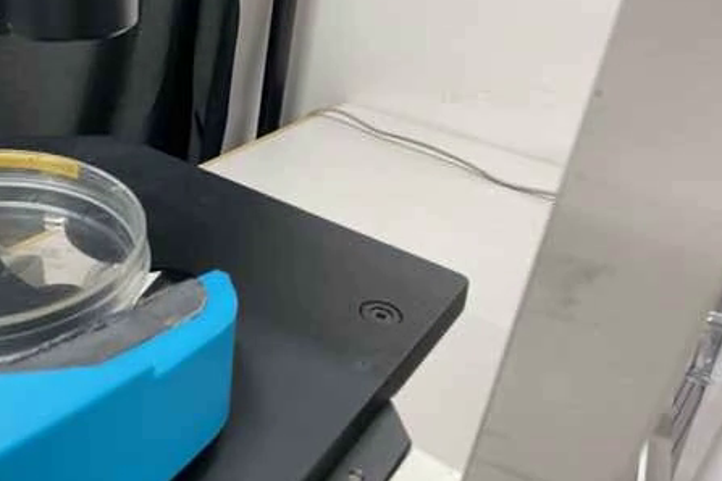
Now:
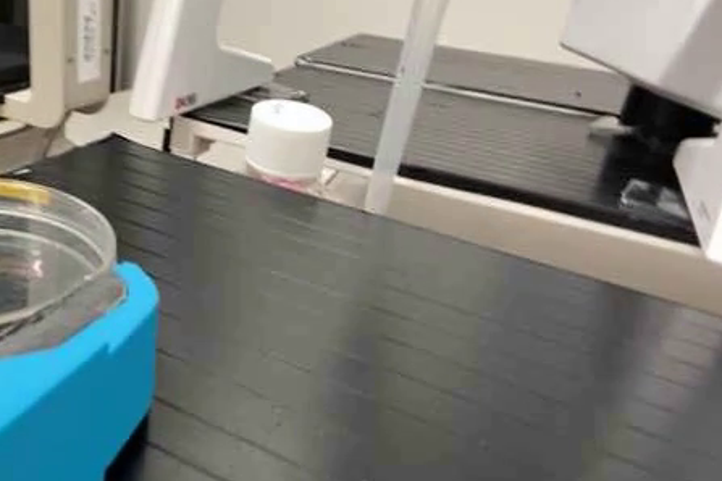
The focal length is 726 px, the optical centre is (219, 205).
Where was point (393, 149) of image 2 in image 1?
out of view
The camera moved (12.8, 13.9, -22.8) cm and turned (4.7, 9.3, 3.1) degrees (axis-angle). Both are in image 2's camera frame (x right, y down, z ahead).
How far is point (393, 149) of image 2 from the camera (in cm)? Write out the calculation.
Same point in image 1: out of view, so can't triangulate
Estimated depth ~ 33.8 cm
